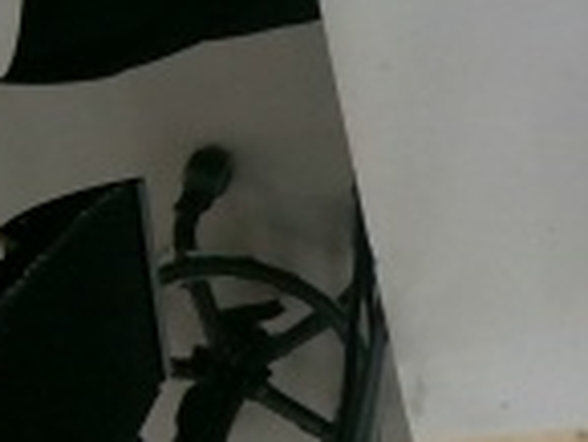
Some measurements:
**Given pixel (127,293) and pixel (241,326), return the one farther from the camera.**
pixel (241,326)

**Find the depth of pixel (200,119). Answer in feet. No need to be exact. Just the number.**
4

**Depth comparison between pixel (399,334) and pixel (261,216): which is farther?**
pixel (261,216)

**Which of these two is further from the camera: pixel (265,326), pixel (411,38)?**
pixel (265,326)

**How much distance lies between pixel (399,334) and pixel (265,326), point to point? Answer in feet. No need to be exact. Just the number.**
3

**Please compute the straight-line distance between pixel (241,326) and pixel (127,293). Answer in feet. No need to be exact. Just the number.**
4

